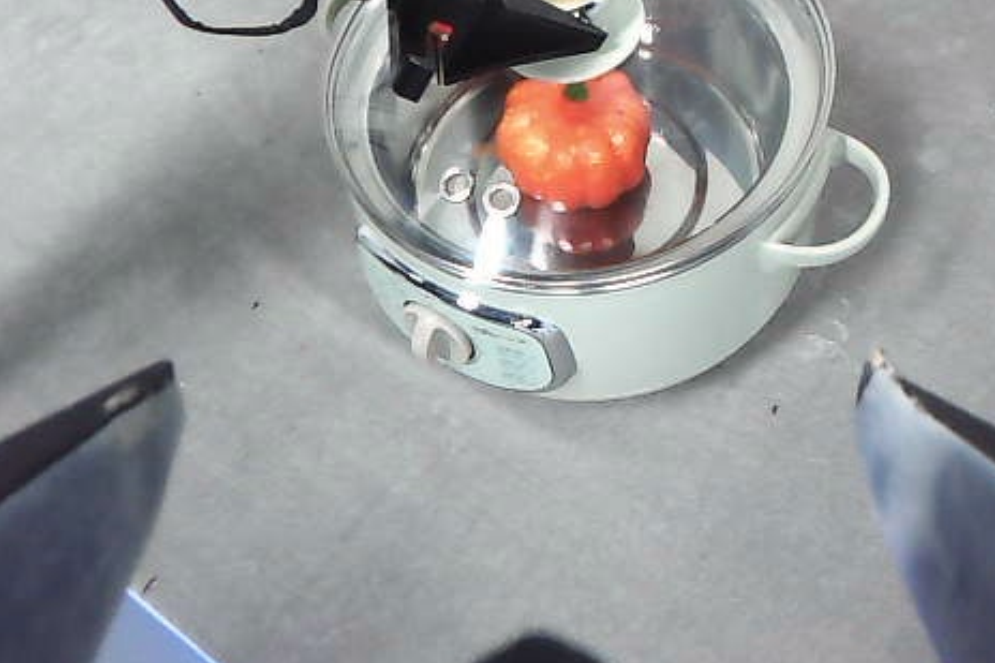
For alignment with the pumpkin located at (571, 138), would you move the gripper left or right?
The answer is right.
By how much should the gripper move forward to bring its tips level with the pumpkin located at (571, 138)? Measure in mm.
About 347 millimetres.
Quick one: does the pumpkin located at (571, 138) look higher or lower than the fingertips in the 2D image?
In the 2D image, the pumpkin located at (571, 138) appears higher than the fingertips.
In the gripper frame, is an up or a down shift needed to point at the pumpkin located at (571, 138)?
Go down.
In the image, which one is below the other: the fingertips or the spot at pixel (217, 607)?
In the image, the spot at pixel (217, 607) is below the fingertips.
